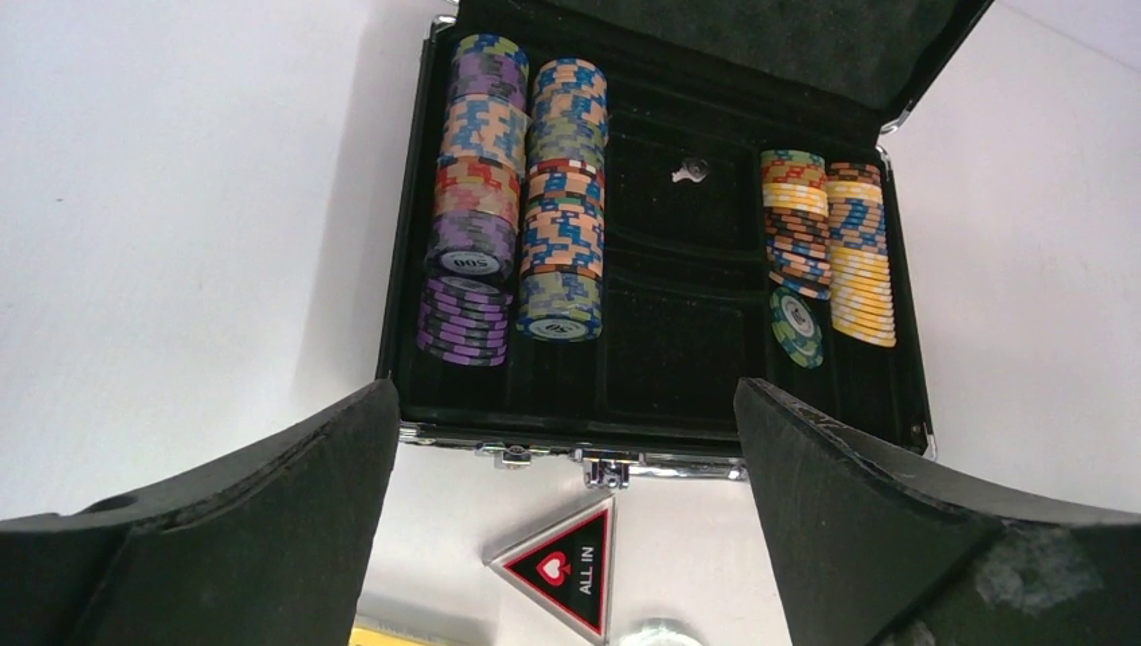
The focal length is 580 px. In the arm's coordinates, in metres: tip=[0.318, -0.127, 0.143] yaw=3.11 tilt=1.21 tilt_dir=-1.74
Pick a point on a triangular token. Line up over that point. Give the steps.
Triangular token: at (556, 565)
Going straight down, the gripper lands at: (485, 436)
Error right in the image ≈ 0.043 m
Error up in the image ≈ -0.054 m
Image right, in the arm's axes = (cos(yaw), sin(yaw)) = (cos(3.11), sin(3.11)) = (-1.000, 0.032)
Image up, in the arm's axes = (-sin(yaw), cos(yaw)) = (-0.032, -1.000)
Move = error right × image right + error up × image up = 0.043 × (-1.000, 0.032) + (-0.054) × (-0.032, -1.000) = (-0.041, 0.055) m
New position = tip + move = (0.318, -0.127) + (-0.041, 0.055) = (0.277, -0.072) m
Length of the move = √((-0.041)² + 0.055²) = 0.069 m
Lined up to begin with (within 0.02 m)? 0.069 ≥ 0.02, so no
